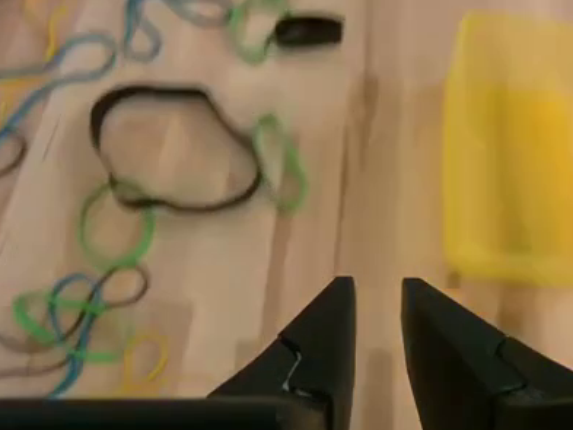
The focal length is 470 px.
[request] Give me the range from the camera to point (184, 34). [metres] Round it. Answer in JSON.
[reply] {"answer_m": 0.40}
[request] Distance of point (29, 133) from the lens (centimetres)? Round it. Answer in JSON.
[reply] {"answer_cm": 36}
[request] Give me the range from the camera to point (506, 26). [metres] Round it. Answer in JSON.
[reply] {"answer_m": 0.32}
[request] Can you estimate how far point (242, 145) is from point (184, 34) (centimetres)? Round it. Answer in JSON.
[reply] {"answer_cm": 11}
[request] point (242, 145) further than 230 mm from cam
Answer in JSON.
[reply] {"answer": true}
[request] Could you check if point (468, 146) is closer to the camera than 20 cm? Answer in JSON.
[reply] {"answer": false}
